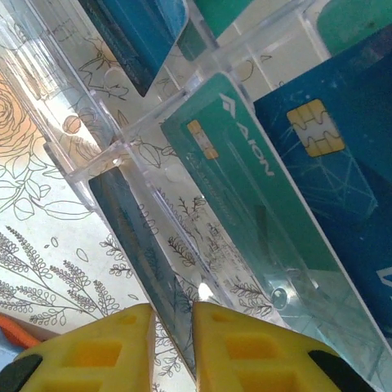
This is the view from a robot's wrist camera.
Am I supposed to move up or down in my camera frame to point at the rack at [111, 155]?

up

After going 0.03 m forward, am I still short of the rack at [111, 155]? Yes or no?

yes

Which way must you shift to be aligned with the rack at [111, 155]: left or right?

left

